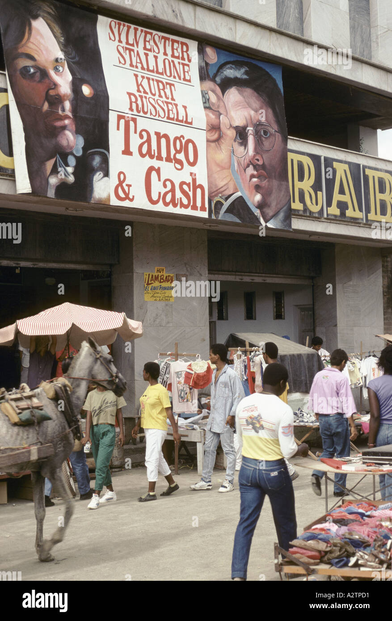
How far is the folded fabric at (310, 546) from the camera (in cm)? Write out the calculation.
Opposite edges: (294, 540), (330, 550)
Real span ~ 30.3 cm
Span in pixels = sqrt((330 - 294)**2 + (550 - 540)**2) = 37 px
Focal length ~ 680 px
Distance = focal length * real span / span in pixels = 680 * 30.3 / 37 = 556.9 cm
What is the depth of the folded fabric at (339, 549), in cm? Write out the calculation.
Opposite edges: (325, 555), (354, 555)
Real span ~ 23.4 cm
Span in pixels = 354 - 325 = 29 px
Distance = focal length * real span / span in pixels = 680 * 23.4 / 29 = 548.7 cm
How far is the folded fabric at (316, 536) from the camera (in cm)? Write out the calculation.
Opposite edges: (299, 535), (331, 537)
Real span ~ 27.0 cm
Span in pixels = sqrt((331 - 299)**2 + (537 - 535)**2) = 32 px
Distance = focal length * real span / span in pixels = 680 * 27.0 / 32 = 573.8 cm
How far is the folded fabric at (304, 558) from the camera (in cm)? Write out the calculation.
Opposite edges: (288, 551), (319, 560)
Real span ~ 25.7 cm
Span in pixels = sqrt((319 - 288)**2 + (560 - 551)**2) = 32 px
Distance = focal length * real span / span in pixels = 680 * 25.7 / 32 = 546.1 cm
